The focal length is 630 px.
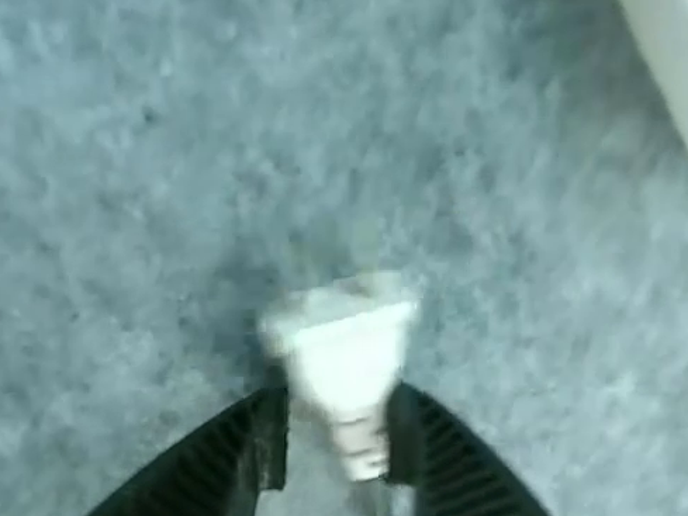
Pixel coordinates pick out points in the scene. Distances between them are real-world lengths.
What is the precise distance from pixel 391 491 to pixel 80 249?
0.245ft

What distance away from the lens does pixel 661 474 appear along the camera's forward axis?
0.430 ft

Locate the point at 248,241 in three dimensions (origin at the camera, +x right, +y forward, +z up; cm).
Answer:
(-1.7, 11.0, 0.3)

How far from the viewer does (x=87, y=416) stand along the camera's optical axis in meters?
0.114

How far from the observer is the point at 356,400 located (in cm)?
10.8

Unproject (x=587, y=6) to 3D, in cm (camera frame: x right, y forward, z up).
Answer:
(3.9, 10.6, 4.1)

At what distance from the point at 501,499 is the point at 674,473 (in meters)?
0.060

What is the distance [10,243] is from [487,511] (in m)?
0.087

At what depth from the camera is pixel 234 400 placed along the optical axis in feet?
0.382

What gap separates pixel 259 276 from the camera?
0.366ft

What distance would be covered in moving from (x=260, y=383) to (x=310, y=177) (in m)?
0.039

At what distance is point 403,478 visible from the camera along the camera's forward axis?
103 millimetres

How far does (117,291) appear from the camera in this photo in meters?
0.109

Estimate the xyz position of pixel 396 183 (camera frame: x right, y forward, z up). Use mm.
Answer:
(9, 110, 13)

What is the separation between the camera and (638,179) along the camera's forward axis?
0.114 meters

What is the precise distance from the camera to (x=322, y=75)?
0.104 metres

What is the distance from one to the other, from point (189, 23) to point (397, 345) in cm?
6.1

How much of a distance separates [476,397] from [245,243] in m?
0.053
